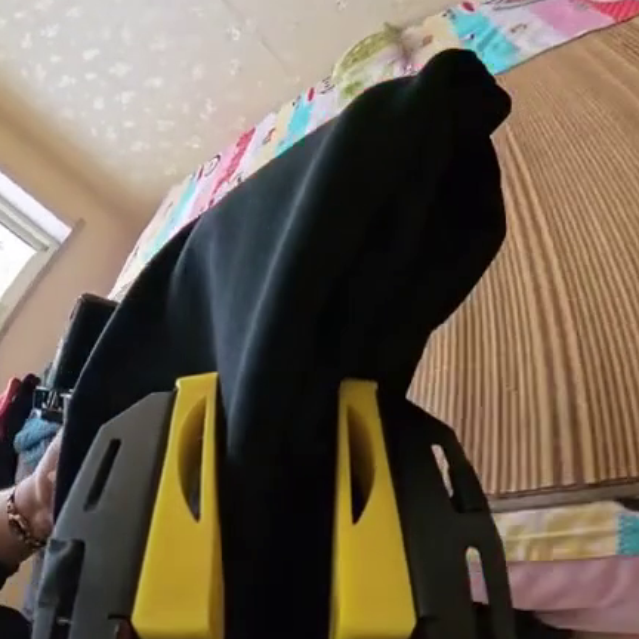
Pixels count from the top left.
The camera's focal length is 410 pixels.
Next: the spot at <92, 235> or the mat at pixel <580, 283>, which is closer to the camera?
The mat at pixel <580, 283> is nearer.
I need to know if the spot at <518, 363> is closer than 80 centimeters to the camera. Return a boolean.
true
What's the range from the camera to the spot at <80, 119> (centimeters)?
Its depth is about 175.2 centimeters.
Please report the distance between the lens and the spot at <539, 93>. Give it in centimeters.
The depth is 58.6 centimeters.
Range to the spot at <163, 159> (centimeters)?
190.4 centimeters or so.
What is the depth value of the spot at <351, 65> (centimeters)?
Somewhere near 117.9 centimeters.
